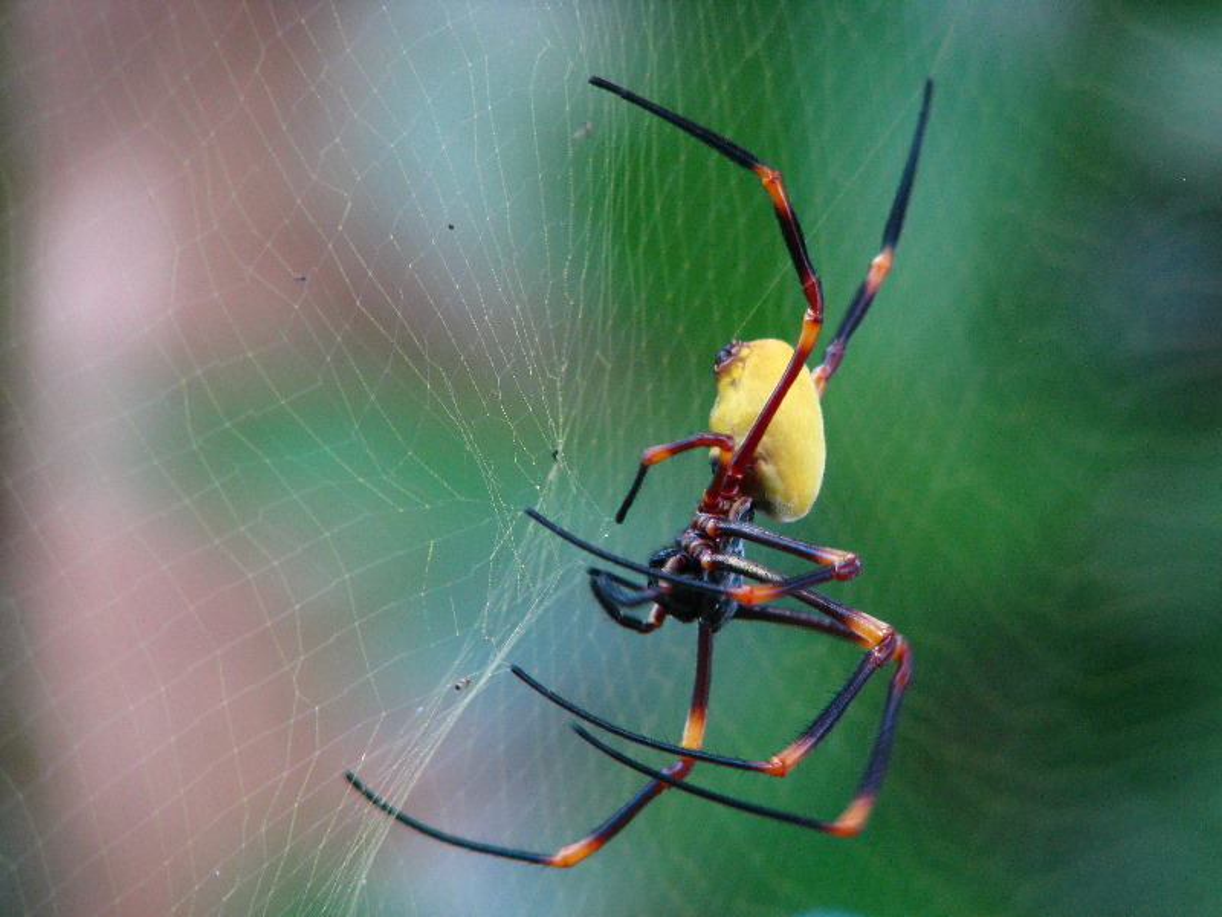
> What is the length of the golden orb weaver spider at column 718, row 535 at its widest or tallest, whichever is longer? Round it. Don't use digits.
Eleven centimetres.
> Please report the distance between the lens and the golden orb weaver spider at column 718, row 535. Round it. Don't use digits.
Nineteen centimetres.
